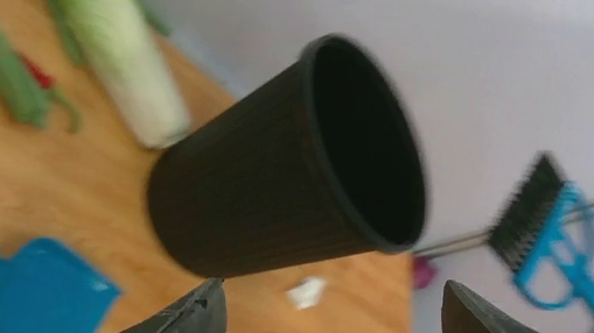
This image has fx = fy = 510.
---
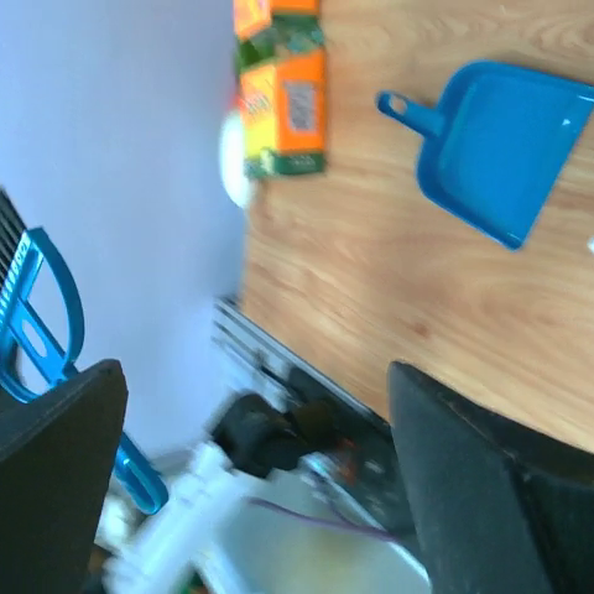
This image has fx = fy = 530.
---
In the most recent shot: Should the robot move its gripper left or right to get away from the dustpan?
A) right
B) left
B)

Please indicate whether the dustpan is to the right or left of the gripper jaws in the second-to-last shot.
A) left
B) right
A)

